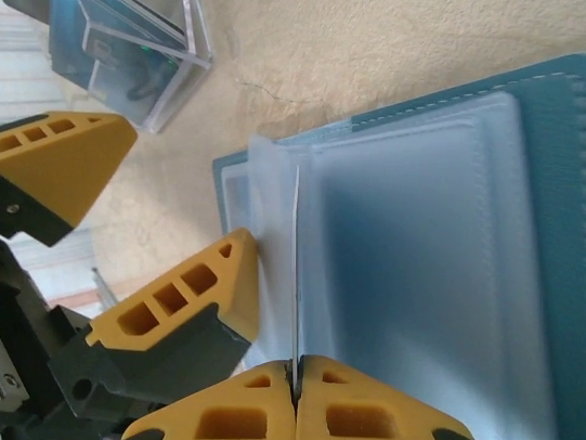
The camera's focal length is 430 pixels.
Distance, the spot at pixel (53, 423) to the spot at pixel (348, 363) in mm? Answer in JSON. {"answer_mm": 97}
Depth estimate for the spot at pixel (117, 24), please. Use mm. Answer in JSON. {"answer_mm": 167}
Does the spot at pixel (242, 119) or the spot at pixel (53, 423) sit farther from the camera? Answer in JSON. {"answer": "spot at pixel (242, 119)"}
Measure how far the spot at pixel (171, 240) and the spot at pixel (117, 24) are from each other. Use mm. Answer in JSON. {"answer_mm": 155}
How far is the spot at pixel (194, 288) from the spot at pixel (242, 119) in mm? Answer in JSON. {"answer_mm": 70}
